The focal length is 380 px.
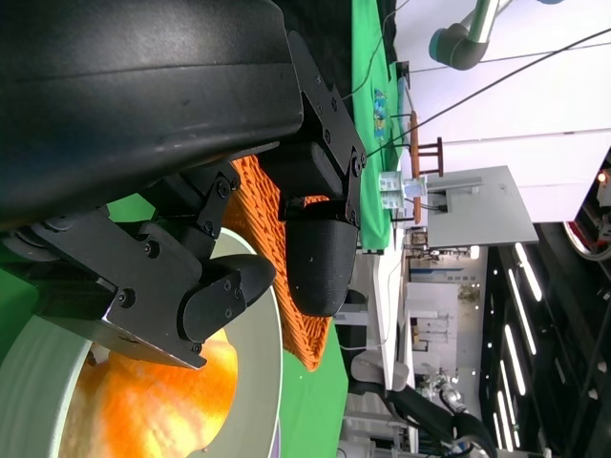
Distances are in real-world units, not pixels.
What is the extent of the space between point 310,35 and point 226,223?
603 mm

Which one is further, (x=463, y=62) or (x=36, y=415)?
(x=463, y=62)

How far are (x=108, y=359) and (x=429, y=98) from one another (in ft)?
6.24

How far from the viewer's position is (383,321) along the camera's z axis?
4.121ft

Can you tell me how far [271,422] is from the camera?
0.991 ft

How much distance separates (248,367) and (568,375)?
6.27 m

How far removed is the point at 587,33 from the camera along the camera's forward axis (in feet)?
4.88

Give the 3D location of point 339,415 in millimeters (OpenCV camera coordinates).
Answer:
(60, 405, 809)

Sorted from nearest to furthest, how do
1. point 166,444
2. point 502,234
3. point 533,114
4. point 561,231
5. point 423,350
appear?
point 166,444
point 502,234
point 533,114
point 561,231
point 423,350

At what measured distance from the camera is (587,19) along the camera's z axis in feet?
4.76

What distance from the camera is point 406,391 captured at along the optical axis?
6.123ft

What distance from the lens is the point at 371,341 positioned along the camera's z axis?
138.3 centimetres

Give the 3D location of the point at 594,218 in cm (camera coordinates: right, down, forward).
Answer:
(336.6, -12.6, 440.1)

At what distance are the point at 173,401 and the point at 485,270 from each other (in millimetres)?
6273

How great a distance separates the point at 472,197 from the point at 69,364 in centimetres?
144.0

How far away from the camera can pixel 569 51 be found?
4.933 ft

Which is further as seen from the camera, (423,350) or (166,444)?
(423,350)

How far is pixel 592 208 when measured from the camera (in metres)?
4.46

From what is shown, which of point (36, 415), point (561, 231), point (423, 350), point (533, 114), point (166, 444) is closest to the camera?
point (36, 415)

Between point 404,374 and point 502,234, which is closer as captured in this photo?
point 502,234

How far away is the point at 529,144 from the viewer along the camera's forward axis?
1748 millimetres

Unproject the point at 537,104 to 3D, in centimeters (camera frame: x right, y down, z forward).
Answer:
(99.6, -55.2, 163.0)

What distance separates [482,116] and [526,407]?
536.3 cm
